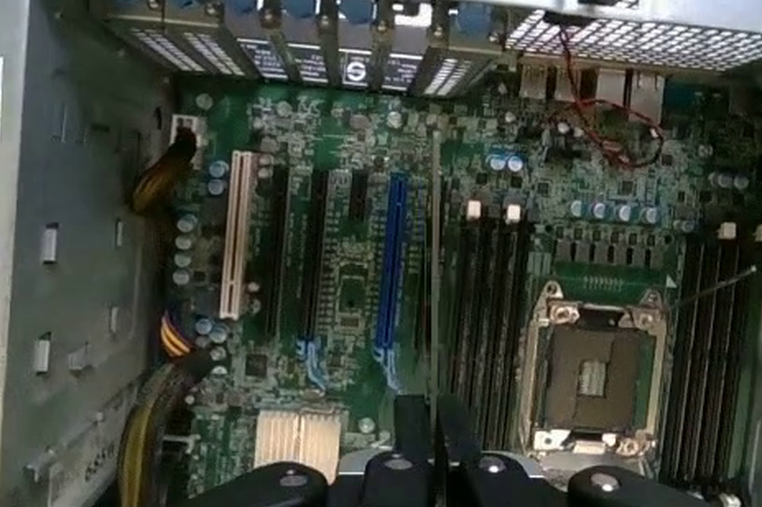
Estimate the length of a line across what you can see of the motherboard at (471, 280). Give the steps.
Actual size ≈ 30.2 cm
Opposite edges: (168, 286), (724, 276)
Size in the image = √((724 - 168)² + (286 - 276)²) = 556 px
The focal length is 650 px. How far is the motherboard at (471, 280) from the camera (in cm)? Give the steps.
Distance from the camera = focal length · actual size / size in the image = 650 · 30.2 / 556 = 35.3 cm
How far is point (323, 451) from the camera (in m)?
0.34
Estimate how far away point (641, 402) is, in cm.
35.7
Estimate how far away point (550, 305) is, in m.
0.35
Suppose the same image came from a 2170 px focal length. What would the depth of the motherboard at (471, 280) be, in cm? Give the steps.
Distance from the camera = focal length · actual size / size in the image = 2170 · 30.2 / 556 = 117.9 cm
